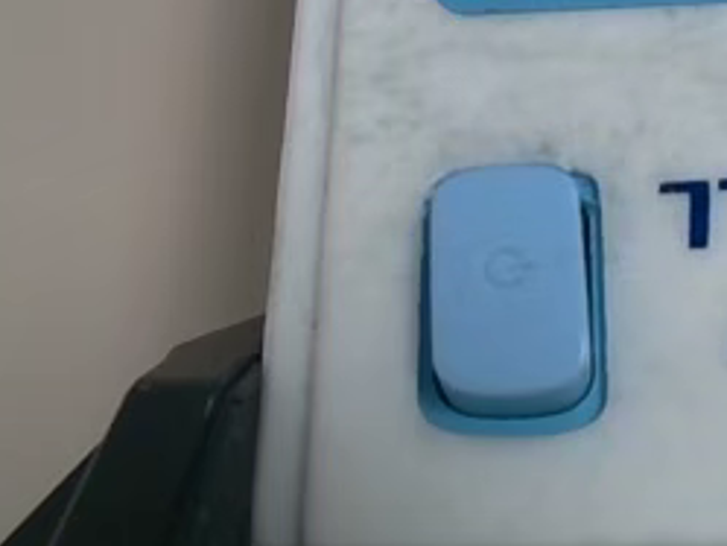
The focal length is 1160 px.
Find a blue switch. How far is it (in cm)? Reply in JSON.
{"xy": [509, 293], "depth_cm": 7.8}
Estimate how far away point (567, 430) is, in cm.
7.7
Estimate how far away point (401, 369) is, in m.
0.079
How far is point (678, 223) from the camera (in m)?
0.083
